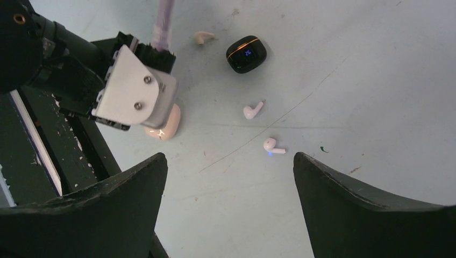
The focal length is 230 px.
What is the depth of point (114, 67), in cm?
15.5
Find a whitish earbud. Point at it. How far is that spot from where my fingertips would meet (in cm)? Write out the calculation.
Where the fingertips would meet: at (228, 157), depth ≈ 14.9 cm
Whitish earbud: at (270, 142), depth ≈ 30.7 cm
Forward = object depth - fingertip depth = 30.7 - 14.9 = 15.8 cm
Right of the fingertips ≈ 5.4 cm
Down from the fingertips ≈ 0.0 cm
Total distance = √(forward² + right² + down²) = √(15.8² + 5.4² + 0.0²) = 16.7 cm
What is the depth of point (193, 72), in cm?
34.0
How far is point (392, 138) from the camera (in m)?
0.304
